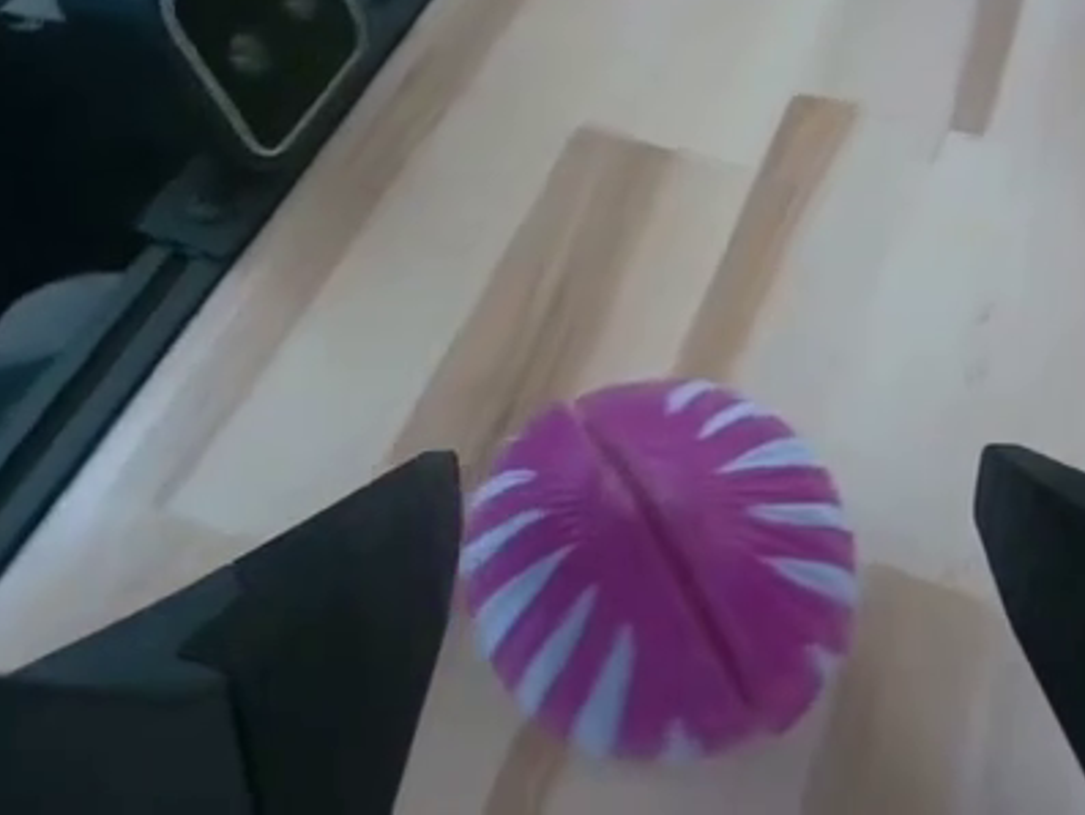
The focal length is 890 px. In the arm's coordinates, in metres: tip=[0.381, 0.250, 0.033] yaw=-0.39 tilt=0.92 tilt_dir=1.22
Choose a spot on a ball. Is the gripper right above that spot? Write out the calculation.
Ball: at (657, 564)
Going straight down, the gripper lands at: (722, 489)
Gap right in the image ≈ -0.008 m
Gap up in the image ≈ -0.009 m
Image right, in the arm's axes = (cos(yaw), sin(yaw)) = (cos(-0.39), sin(-0.39)) = (0.925, -0.380)
Image up, in the arm's axes = (-sin(yaw), cos(yaw)) = (0.380, 0.925)
Move = gap right * image right + gap up * image up = -0.008 * (0.925, -0.380) + (-0.009) * (0.380, 0.925) = (-0.011, -0.005) m
New position = tip + move = (0.381, 0.250) + (-0.011, -0.005) = (0.370, 0.245) m
Length of the move = sqrt((-0.011)^2 + (-0.005)^2) = 0.012 m
Lined up (within 0.02 m)? 0.012 < 0.02, so yes
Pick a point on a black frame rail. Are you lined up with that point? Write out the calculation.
Black frame rail: at (206, 206)
Going straight down, the gripper lands at: (722, 489)
Gap right in the image ≈ -0.107 m
Gap up in the image ≈ 0.084 m
Image right, in the arm's axes = (cos(yaw), sin(yaw)) = (cos(-0.39), sin(-0.39)) = (0.925, -0.380)
Image up, in the arm's axes = (-sin(yaw), cos(yaw)) = (0.380, 0.925)
Move = gap right * image right + gap up * image up = -0.107 * (0.925, -0.380) + 0.084 * (0.380, 0.925) = (-0.067, 0.118) m
New position = tip + move = (0.381, 0.250) + (-0.067, 0.118) = (0.314, 0.368) m
Length of the move = sqrt((-0.067)^2 + 0.118^2) = 0.136 m
Lined up (within 0.02 m)? 0.136 >= 0.02, so no
